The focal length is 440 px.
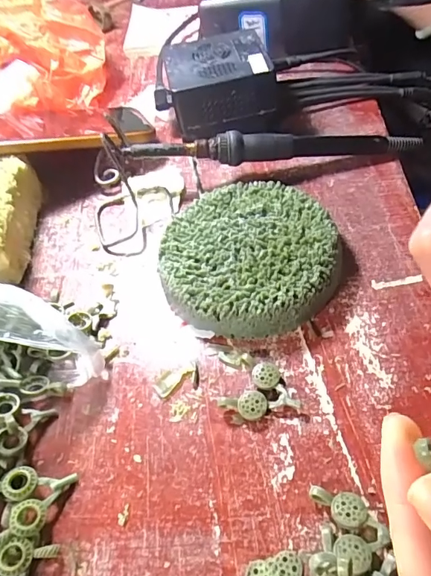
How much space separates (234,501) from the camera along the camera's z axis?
0.19m

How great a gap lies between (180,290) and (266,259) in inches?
1.95

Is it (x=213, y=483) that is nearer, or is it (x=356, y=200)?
(x=213, y=483)

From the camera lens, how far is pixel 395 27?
449 millimetres

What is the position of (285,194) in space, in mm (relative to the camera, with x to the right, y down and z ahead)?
(44, -57, 266)

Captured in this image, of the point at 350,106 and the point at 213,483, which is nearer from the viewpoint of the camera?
the point at 213,483

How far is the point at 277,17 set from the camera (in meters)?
0.38

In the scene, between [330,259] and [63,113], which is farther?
[63,113]

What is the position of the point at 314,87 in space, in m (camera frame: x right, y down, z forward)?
(0.083, -0.165, 0.358)

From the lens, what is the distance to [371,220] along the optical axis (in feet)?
0.90

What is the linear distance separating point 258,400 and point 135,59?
1.281 ft

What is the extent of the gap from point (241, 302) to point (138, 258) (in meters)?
0.09

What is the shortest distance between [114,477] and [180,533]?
0.133 ft

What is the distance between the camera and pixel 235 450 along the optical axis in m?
0.20

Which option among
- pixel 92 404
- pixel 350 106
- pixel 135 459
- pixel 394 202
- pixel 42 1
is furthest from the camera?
pixel 42 1

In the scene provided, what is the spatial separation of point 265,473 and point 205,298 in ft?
0.30

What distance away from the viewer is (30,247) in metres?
0.30

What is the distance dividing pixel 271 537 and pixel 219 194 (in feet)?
0.62

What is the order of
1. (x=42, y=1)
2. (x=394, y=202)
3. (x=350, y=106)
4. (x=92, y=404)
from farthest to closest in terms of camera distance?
1. (x=42, y=1)
2. (x=350, y=106)
3. (x=394, y=202)
4. (x=92, y=404)

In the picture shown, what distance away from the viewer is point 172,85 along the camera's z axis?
31.9 centimetres

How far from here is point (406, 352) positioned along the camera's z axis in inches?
8.44

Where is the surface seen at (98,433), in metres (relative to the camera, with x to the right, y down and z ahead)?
(-0.057, 0.071, 0.219)

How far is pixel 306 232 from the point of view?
9.60 inches
